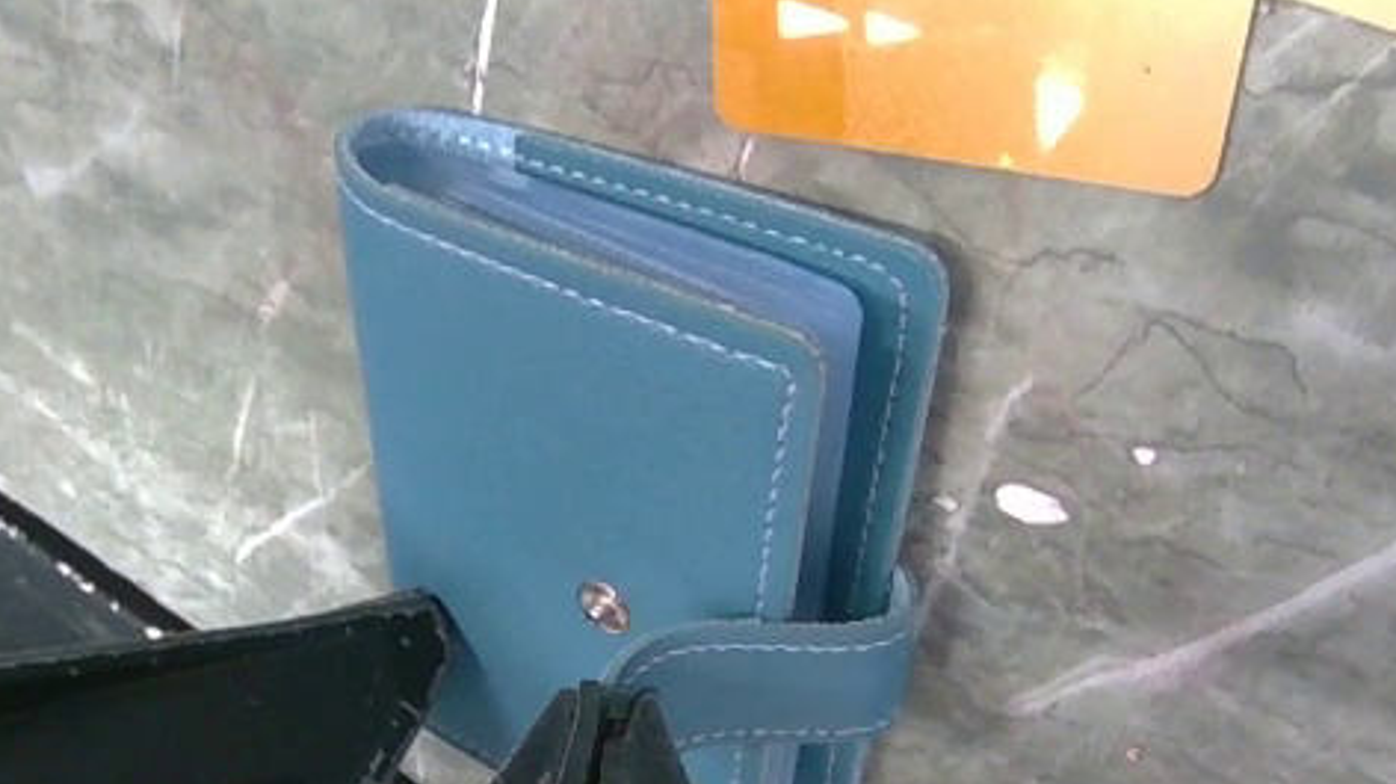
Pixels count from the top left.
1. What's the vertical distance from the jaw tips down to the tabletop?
About 41 millimeters
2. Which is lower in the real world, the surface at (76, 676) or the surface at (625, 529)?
The surface at (625, 529)
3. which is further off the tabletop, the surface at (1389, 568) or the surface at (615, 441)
The surface at (615, 441)
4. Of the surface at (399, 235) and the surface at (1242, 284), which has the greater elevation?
The surface at (399, 235)
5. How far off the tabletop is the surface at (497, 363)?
About 21 millimeters
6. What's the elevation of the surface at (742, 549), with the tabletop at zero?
About 21 millimeters
